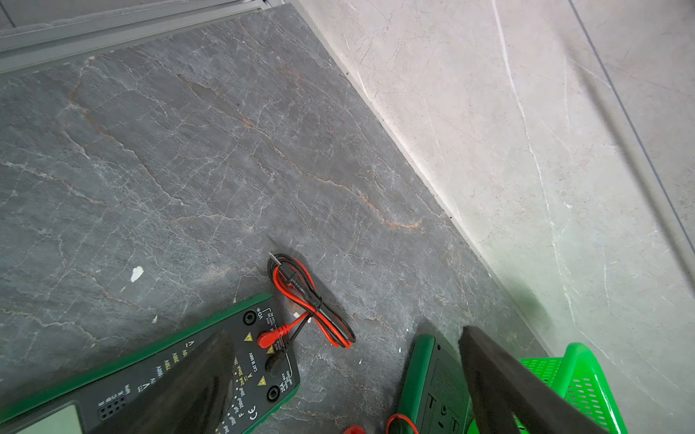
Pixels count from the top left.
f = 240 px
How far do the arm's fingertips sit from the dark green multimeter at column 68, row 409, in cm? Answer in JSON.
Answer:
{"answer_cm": 16.3}
